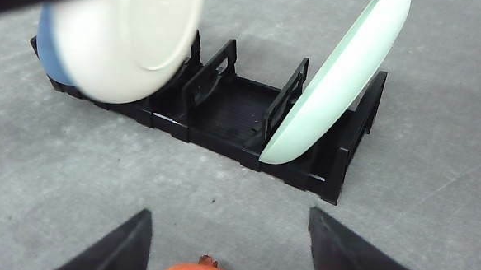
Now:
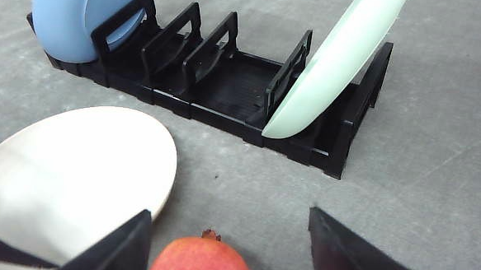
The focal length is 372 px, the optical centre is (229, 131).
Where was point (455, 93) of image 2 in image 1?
[448, 120]
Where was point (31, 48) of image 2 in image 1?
[33, 70]
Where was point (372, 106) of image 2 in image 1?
[367, 132]
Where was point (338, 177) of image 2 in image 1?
[334, 203]
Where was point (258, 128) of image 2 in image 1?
[256, 152]
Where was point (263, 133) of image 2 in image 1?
[260, 158]
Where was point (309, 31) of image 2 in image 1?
[306, 59]
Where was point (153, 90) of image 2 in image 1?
[153, 113]
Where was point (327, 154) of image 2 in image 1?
[323, 180]
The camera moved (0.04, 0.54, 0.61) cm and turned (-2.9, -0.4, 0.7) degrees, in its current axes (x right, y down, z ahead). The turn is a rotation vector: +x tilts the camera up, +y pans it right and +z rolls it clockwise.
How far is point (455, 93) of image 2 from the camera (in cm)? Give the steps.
Same point in image 1: (448, 120)
Lens distortion: small
Without the rotation = (448, 120) rotated by (2.9, 0.4, -0.7) degrees = (452, 98)
Parallax in y = 98 − 93 = 5 px, too small to triangulate
Estimated depth ≈ 41.5 cm
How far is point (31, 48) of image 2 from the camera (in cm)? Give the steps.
Same point in image 1: (33, 70)
Lens distortion: small
Without the rotation = (33, 70) rotated by (2.9, 0.4, -0.7) degrees = (34, 53)
Parallax in y = 53 − 48 = 5 px, too small to triangulate
Estimated depth ≈ 54.4 cm
